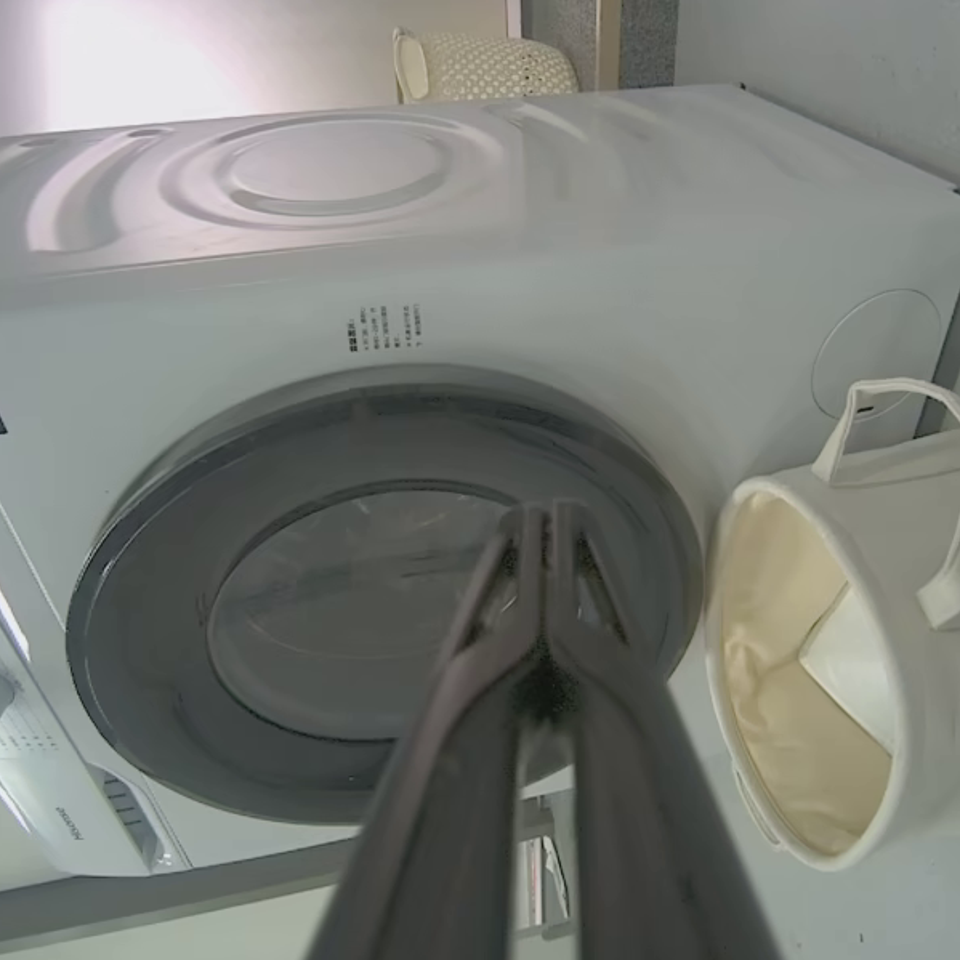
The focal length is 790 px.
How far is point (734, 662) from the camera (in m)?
0.713
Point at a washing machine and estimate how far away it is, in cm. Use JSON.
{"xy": [157, 390], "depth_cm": 48.5}
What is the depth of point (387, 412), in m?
0.492
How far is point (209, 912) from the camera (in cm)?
211.1
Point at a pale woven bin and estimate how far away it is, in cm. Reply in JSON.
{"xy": [457, 66], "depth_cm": 105.8}
